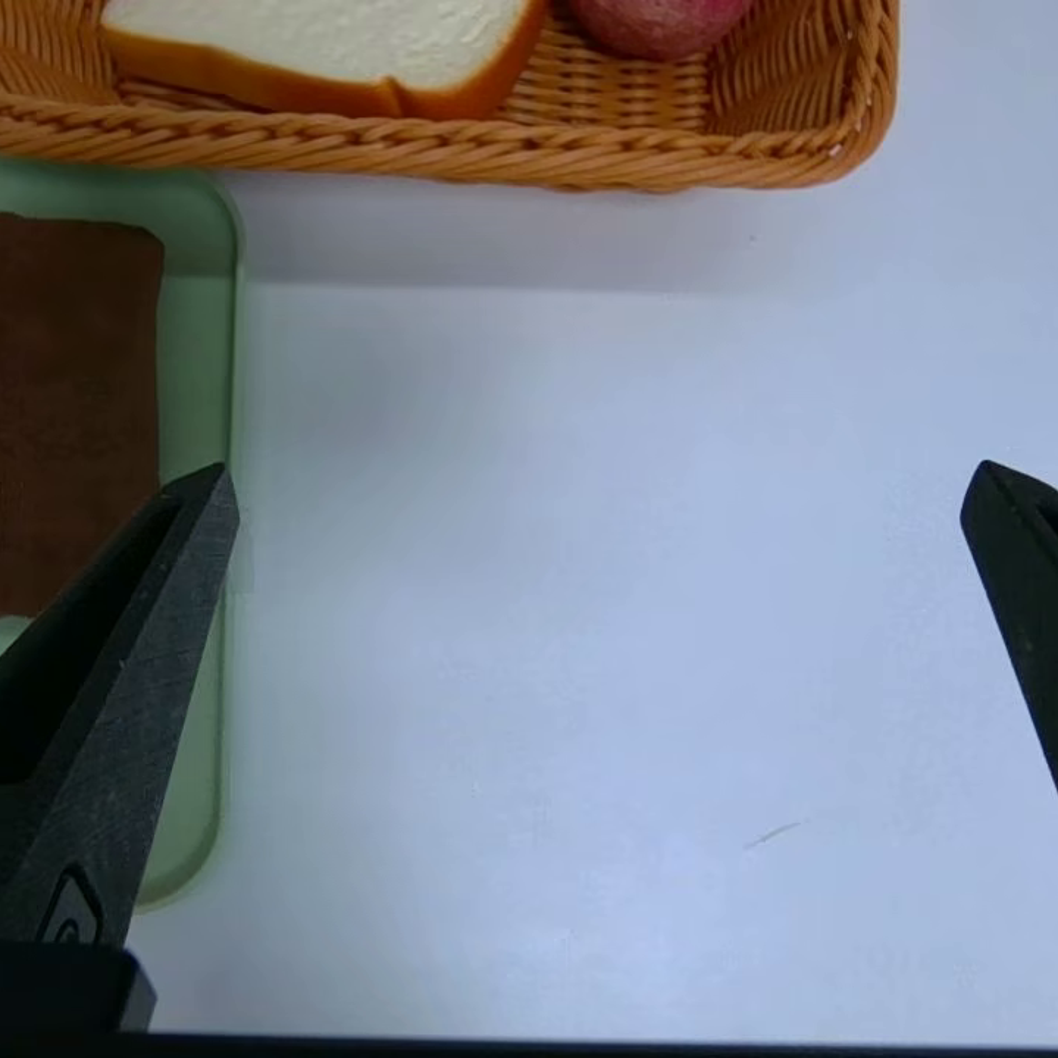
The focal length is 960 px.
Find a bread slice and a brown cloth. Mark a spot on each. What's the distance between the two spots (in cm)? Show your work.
Bread slice: pixel (313, 56), depth ~ 30.3 cm
Brown cloth: pixel (19, 296), depth ~ 28.8 cm
Gap across the image ~ 11.8 cm
Depth gap = 30.3 - 28.8 = 1.5 cm
Total distance = sqrt(gap across the image**2 + depth gap**2) = sqrt(11.8**2 + 1.5**2) = 11.9 cm
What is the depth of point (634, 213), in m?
0.375
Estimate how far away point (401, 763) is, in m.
0.347
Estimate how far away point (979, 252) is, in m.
0.388
